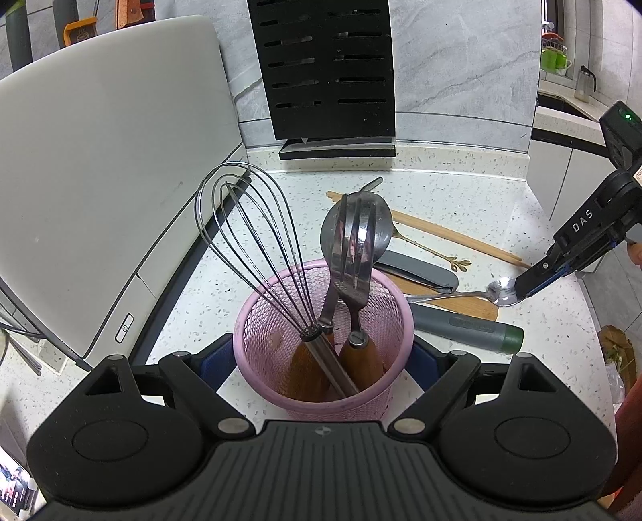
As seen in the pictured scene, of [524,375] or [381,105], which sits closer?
[524,375]

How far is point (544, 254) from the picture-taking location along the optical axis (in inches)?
10.83

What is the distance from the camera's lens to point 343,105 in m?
0.33

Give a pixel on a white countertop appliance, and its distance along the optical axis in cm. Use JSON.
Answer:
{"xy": [100, 180], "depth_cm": 18.8}

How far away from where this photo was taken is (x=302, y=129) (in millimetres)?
368

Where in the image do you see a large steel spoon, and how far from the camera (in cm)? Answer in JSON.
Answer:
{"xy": [381, 227], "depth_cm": 14.9}

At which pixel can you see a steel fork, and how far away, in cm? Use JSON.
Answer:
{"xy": [353, 257], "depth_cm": 13.9}

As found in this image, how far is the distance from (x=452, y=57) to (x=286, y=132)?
0.25m

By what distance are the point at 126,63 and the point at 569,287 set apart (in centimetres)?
49.2

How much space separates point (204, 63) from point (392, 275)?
1.126 feet

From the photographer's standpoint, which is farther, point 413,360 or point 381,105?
point 381,105

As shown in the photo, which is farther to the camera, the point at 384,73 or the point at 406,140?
the point at 406,140

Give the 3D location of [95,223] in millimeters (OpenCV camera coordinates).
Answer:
(-181, -35, 188)

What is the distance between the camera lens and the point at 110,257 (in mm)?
208

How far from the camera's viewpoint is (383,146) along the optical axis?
36.6cm

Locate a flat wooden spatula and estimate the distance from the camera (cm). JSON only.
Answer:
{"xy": [454, 307], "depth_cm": 24.8}

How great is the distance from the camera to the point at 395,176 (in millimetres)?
415

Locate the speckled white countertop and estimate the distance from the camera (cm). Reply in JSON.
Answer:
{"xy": [462, 209], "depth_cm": 34.6}

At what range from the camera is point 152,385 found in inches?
3.31

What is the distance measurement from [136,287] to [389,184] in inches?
13.43

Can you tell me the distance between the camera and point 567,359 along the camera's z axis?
7.44 inches

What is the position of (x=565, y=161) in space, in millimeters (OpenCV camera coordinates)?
(870, -374, 750)
